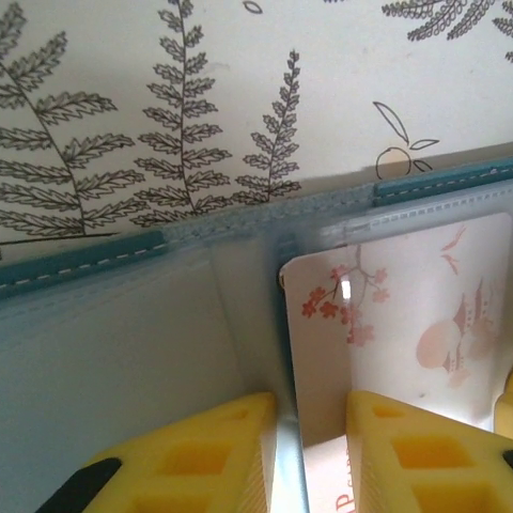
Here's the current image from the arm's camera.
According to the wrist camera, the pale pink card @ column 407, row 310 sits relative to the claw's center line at two centimetres up.
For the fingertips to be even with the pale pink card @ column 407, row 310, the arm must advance one centimetre.
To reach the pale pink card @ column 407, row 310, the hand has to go right.
